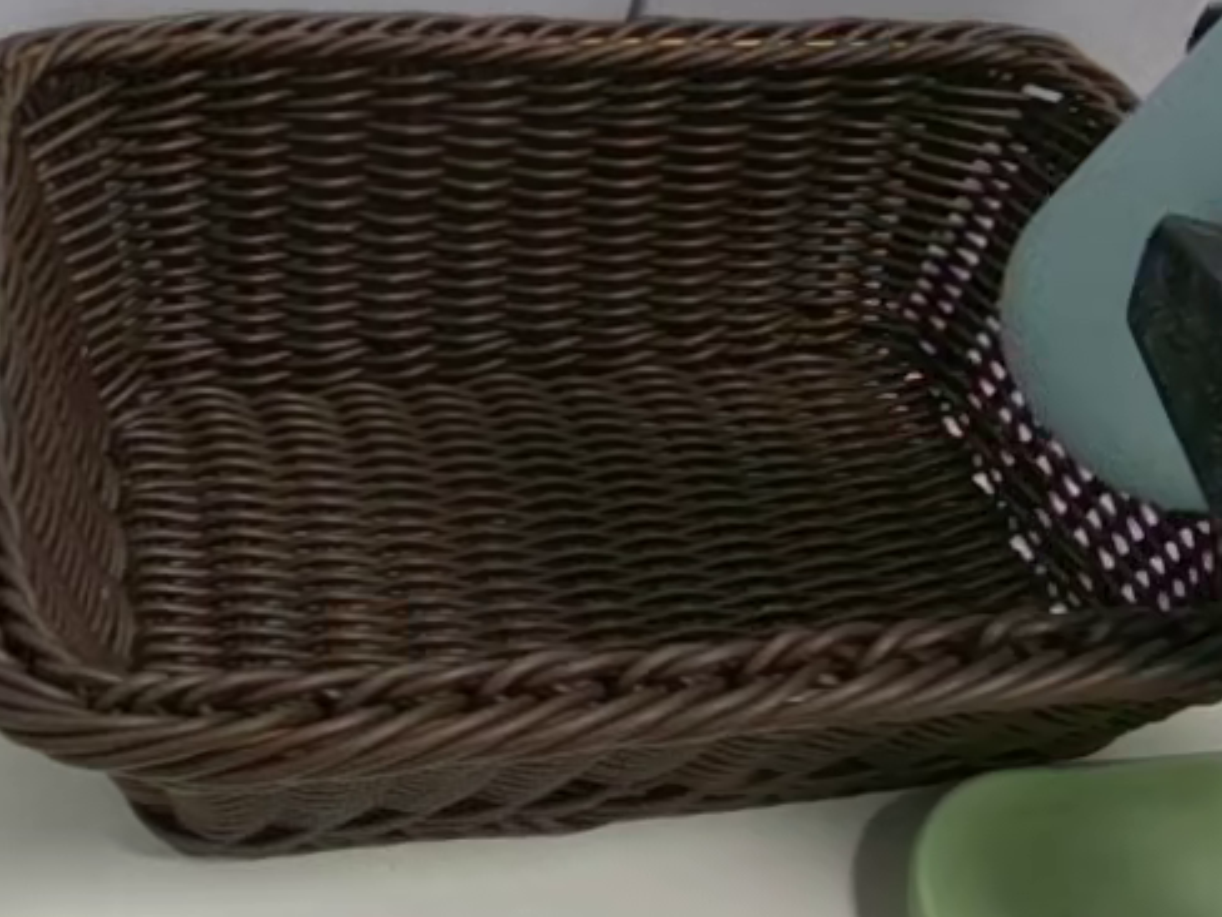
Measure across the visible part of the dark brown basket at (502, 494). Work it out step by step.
Physical size ~ 18.6 cm
Edge pixels: (548, 22), (609, 819)
Size in pixels = sqrt((609 - 548)**2 + (819 - 22)**2) = 799 px
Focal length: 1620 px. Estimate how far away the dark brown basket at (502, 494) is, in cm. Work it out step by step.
Distance from the camera = focal length * physical size / size in pixels = 1620 * 18.6 / 799 = 37.7 cm
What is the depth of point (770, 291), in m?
0.456
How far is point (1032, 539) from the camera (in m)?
0.413
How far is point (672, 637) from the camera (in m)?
0.384
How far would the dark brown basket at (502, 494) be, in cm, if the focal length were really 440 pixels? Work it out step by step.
Distance from the camera = focal length * physical size / size in pixels = 440 * 18.6 / 799 = 10.2 cm
